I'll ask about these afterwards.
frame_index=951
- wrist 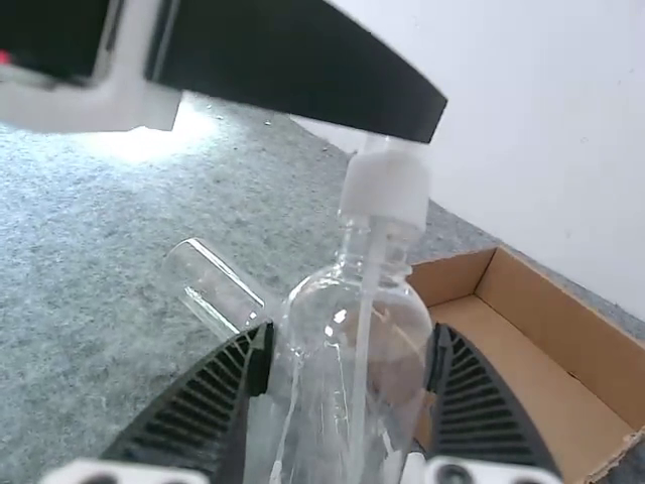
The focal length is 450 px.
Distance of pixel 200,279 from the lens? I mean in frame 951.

approx. 34.0 centimetres

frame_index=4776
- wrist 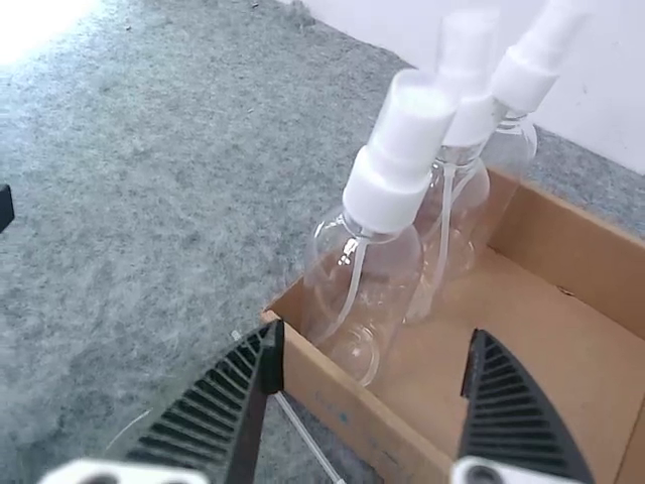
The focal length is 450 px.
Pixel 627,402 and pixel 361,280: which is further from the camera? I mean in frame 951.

pixel 627,402

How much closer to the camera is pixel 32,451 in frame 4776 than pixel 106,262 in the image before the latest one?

12.1 centimetres

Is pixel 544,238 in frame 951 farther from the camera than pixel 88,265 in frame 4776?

yes

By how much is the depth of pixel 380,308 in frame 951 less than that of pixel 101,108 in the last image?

27.4 centimetres

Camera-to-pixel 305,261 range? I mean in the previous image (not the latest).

approx. 39.3 centimetres

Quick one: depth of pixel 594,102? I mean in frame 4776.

approx. 43.1 centimetres

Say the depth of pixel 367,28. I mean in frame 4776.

approx. 52.6 centimetres

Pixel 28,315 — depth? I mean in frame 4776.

approx. 25.7 centimetres

